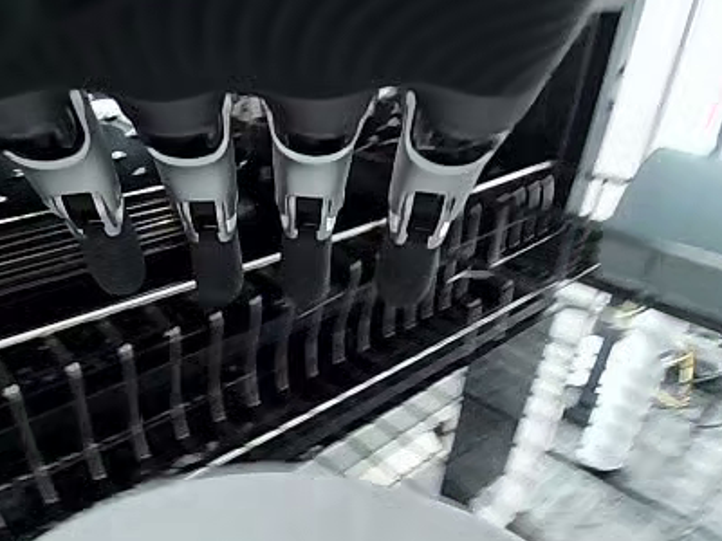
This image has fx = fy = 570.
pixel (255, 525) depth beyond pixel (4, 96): 3 inches
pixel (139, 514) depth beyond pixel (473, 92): 3 inches
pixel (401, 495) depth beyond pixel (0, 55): 3 inches
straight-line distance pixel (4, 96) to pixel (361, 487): 5 inches
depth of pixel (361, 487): 6 inches
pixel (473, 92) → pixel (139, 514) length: 5 inches
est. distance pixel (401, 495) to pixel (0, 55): 5 inches
